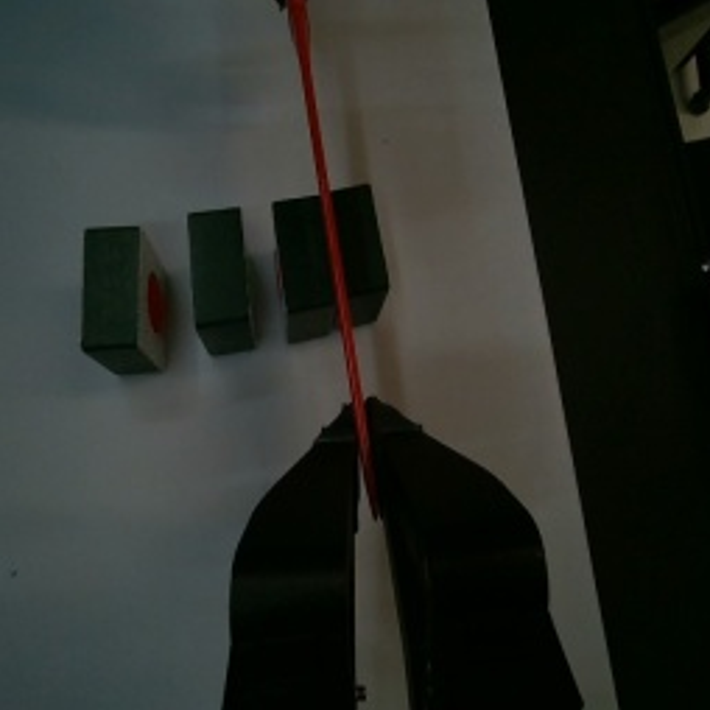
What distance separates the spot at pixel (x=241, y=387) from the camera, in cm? 18.0 centimetres
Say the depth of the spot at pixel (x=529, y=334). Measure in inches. 7.7 inches
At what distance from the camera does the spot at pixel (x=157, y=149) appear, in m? 0.196 metres
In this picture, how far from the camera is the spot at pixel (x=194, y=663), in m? 0.159 metres
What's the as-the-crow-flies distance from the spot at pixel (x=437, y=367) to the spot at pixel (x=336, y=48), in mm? 131 millimetres
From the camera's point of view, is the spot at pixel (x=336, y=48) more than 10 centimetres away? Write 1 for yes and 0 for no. 1
